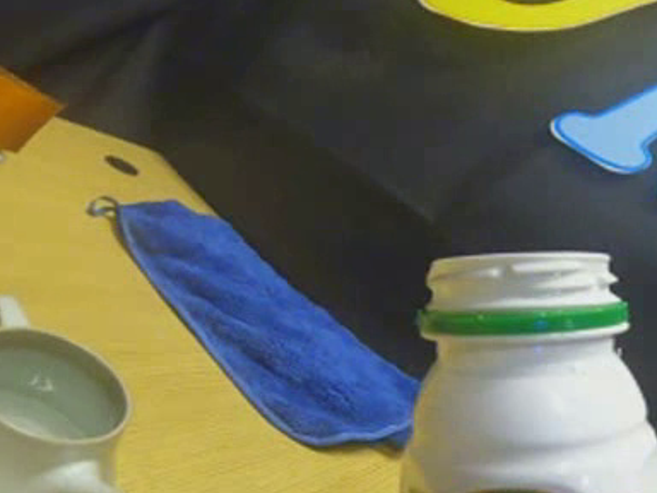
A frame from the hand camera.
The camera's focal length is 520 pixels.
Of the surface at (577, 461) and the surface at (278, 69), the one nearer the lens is the surface at (577, 461).
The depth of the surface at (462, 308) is 96 millimeters.
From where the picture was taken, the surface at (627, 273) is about 445 millimeters away.
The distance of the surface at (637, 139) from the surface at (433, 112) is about 231 millimeters.
